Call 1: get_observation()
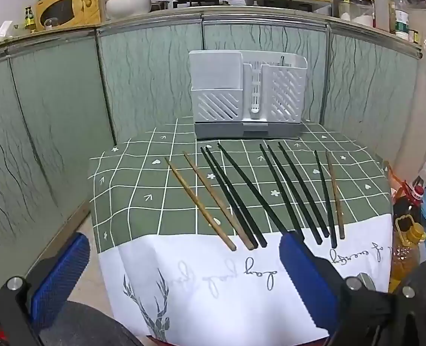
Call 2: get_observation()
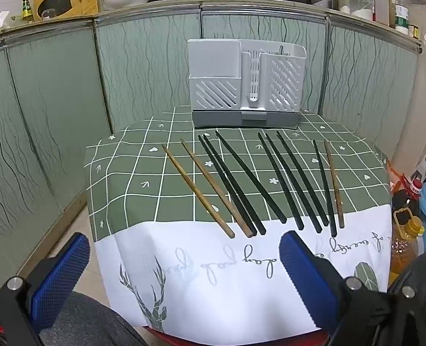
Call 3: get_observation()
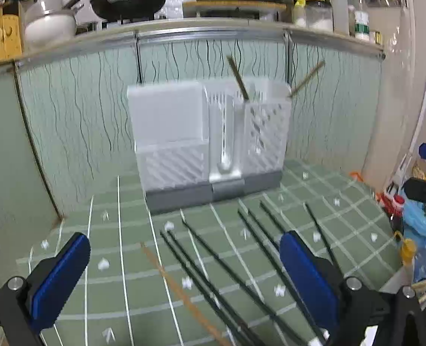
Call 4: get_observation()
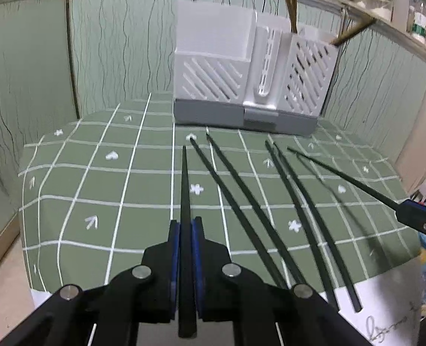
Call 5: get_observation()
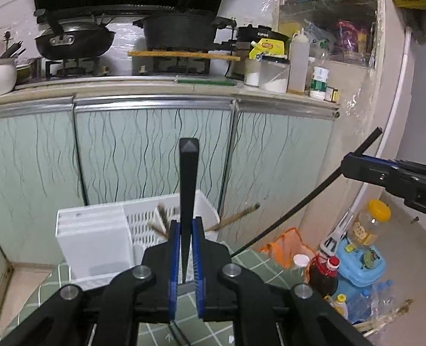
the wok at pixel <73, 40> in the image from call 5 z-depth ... 554 mm
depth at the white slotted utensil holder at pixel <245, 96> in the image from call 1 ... 453 mm
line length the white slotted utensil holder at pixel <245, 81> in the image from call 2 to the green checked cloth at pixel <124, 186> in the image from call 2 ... 309 mm
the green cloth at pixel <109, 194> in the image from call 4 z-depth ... 212 mm
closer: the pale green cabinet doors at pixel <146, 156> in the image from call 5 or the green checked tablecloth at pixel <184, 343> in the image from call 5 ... the green checked tablecloth
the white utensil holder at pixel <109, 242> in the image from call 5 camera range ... 287 mm
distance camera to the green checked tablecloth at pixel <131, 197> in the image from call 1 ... 331 mm
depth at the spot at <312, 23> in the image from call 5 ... 861 mm
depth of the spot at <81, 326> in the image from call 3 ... 175 mm
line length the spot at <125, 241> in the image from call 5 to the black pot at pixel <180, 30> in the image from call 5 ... 716 mm
